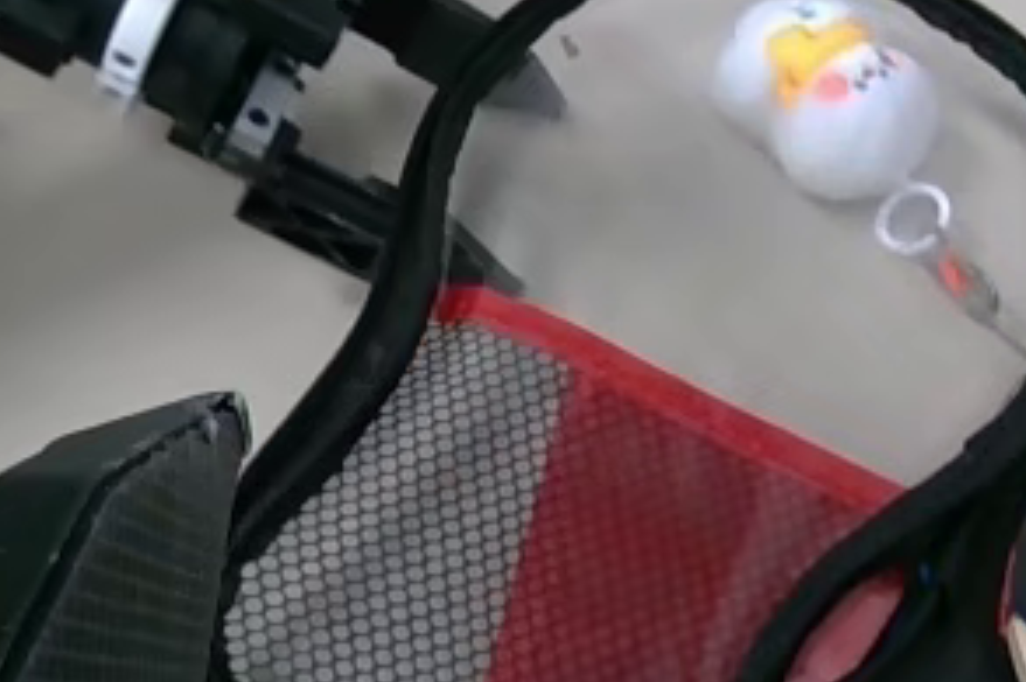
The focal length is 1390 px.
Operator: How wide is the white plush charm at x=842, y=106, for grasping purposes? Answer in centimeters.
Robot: 4.4
